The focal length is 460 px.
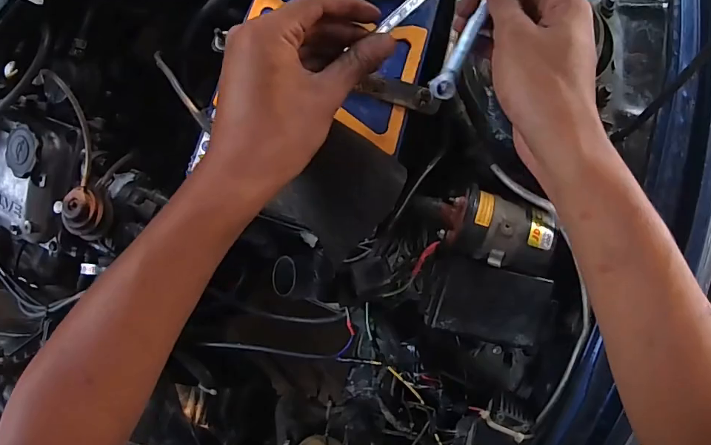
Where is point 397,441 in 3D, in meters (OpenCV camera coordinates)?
(0.055, 0.307, 0.581)

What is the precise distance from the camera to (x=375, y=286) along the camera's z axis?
369 millimetres

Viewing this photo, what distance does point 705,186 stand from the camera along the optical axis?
0.315m

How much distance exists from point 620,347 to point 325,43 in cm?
27.2

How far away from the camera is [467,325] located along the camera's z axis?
39.2cm

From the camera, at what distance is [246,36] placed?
0.238m

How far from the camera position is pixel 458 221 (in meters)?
0.384

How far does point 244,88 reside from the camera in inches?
9.54

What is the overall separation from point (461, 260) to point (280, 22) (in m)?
0.252

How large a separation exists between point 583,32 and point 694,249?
233 mm

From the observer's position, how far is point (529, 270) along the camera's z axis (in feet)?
1.267

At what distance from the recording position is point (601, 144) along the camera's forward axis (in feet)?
0.702

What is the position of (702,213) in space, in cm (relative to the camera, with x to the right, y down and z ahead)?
(30.4, 0.6, 31.7)

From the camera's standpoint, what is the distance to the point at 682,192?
0.329 metres

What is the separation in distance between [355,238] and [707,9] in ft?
1.311

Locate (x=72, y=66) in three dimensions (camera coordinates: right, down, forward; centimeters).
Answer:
(-32.3, -16.1, 41.9)

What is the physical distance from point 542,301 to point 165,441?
16.58 inches
